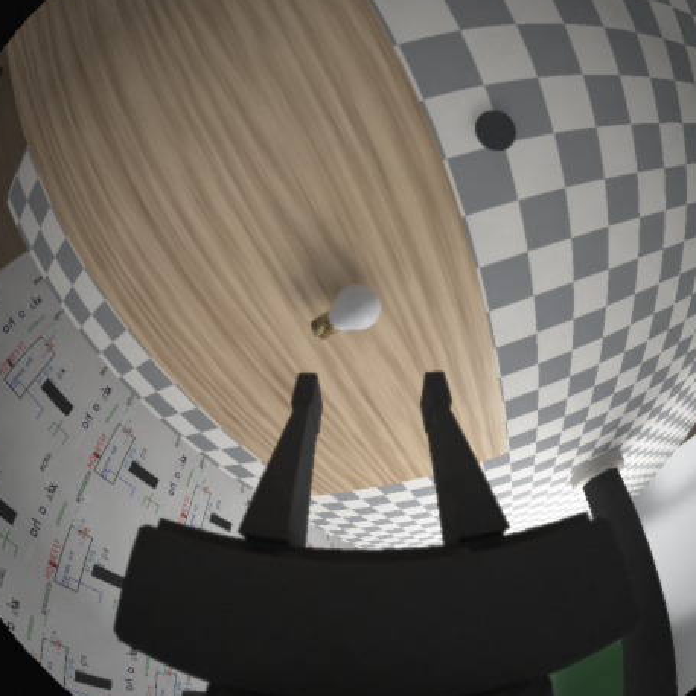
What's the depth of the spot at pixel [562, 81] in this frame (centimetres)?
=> About 6.8 centimetres.
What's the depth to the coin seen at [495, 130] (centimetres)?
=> About 9.1 centimetres.
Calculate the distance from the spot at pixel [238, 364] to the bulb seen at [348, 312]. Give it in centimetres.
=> About 9.6 centimetres.
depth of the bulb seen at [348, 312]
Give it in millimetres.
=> About 133 millimetres.
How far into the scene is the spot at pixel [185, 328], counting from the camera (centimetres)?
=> About 17.2 centimetres.
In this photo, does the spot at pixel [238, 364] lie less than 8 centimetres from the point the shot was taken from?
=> No.
